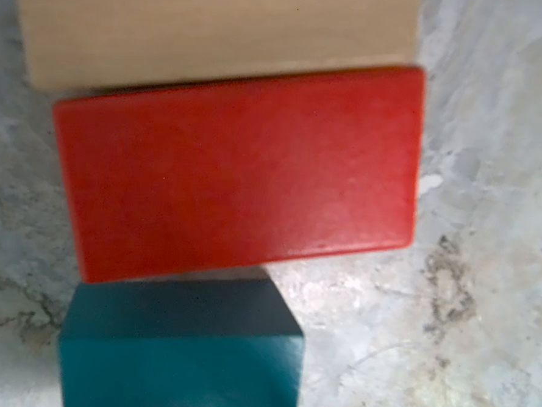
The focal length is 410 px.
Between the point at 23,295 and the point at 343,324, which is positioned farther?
the point at 343,324

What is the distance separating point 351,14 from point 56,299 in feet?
0.281

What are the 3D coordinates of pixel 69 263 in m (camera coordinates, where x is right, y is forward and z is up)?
(-0.049, 0.092, -0.014)

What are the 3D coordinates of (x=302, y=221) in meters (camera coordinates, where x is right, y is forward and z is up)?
(0.005, 0.073, -0.003)

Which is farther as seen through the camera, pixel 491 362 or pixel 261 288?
pixel 491 362

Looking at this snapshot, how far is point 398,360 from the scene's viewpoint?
12.3 cm

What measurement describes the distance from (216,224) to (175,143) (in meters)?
0.014

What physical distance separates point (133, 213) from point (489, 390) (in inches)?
4.70

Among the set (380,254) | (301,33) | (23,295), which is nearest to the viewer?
(301,33)

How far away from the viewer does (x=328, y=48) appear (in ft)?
0.217

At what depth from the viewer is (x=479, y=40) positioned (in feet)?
0.338

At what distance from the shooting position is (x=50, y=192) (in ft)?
0.285

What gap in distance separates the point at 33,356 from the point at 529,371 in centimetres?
14.0

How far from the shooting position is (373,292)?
115 millimetres

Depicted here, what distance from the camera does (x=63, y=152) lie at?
6.0 cm

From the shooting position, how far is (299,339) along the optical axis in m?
0.084

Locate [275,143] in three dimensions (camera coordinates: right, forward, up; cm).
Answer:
(0.0, 6.8, 0.9)

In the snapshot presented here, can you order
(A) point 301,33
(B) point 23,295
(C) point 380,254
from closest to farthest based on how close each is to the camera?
1. (A) point 301,33
2. (B) point 23,295
3. (C) point 380,254

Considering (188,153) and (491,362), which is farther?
(491,362)

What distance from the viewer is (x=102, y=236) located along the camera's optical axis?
6.5 cm

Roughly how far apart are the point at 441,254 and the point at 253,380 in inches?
2.38

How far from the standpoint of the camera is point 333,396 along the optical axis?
4.77 inches

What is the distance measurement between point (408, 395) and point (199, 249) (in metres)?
0.089
